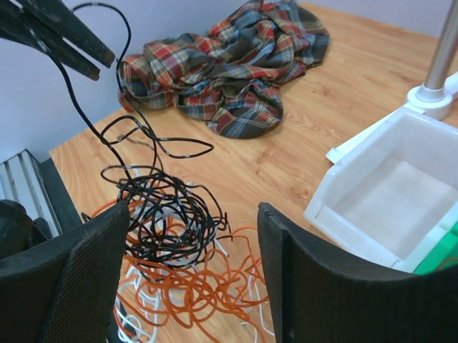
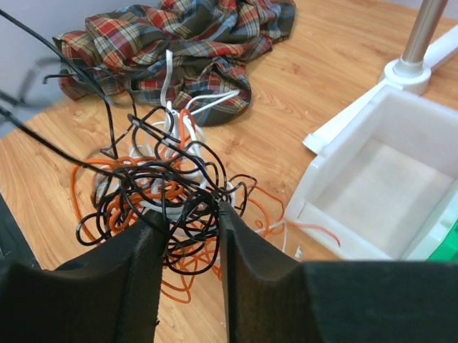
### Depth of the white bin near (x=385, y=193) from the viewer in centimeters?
~36.2 cm.

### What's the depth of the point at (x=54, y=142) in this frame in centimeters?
~47.3 cm.

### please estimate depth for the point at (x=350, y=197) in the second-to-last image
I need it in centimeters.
~41.4 cm.

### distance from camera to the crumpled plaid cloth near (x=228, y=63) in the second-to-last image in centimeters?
~56.3 cm.

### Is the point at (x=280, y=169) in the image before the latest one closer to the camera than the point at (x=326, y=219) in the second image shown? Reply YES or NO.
NO.

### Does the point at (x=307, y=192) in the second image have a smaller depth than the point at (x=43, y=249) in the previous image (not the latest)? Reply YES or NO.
NO.

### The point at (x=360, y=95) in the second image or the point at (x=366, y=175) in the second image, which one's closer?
The point at (x=366, y=175) in the second image.

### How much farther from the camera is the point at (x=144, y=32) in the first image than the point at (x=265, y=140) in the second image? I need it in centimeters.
19.6 cm.

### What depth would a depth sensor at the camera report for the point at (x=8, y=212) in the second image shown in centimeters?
~41.2 cm.

